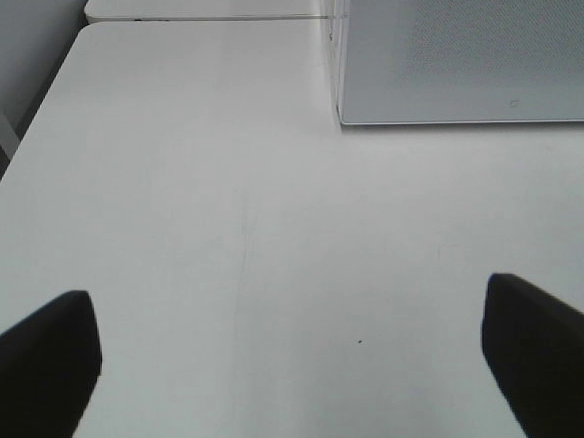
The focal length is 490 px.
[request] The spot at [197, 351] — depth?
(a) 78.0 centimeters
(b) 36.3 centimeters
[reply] b
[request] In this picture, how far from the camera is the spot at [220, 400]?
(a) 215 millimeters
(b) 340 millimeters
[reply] b
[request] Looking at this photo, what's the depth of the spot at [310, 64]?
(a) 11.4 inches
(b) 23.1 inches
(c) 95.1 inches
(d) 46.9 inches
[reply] b
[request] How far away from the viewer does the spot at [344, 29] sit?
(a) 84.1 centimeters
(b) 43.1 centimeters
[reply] b
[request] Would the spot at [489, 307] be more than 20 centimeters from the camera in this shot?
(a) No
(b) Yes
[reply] a
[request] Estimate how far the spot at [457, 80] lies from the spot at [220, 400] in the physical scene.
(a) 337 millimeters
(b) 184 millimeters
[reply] a
